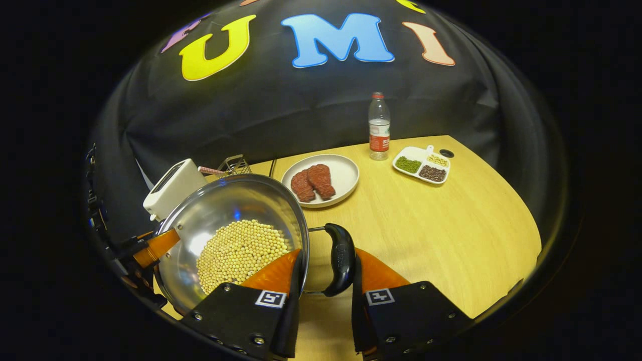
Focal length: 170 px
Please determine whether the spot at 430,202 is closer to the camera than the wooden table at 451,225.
Nope
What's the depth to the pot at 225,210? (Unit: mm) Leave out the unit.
233
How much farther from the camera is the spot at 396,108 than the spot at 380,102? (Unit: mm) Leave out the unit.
105
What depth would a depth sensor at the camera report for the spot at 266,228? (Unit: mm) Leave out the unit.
210
